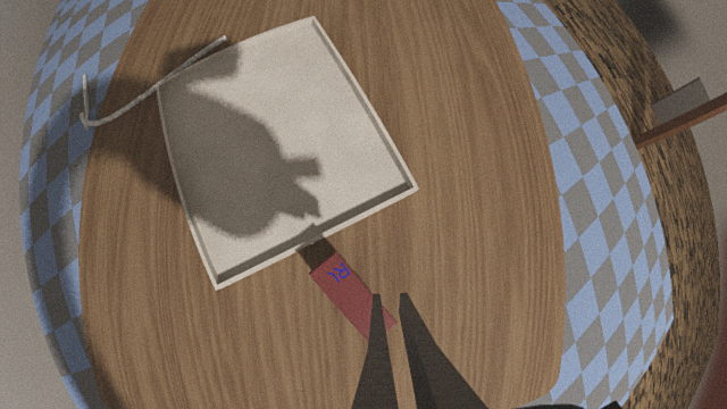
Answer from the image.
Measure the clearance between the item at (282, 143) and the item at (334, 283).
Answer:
0.4 inches
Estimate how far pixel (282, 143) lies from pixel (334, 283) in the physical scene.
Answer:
4.1 inches
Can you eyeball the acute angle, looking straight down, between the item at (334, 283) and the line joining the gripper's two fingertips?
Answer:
50 degrees
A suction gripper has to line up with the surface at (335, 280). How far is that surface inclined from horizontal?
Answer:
0 degrees
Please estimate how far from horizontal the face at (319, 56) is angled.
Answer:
0 degrees
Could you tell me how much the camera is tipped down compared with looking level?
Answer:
77 degrees
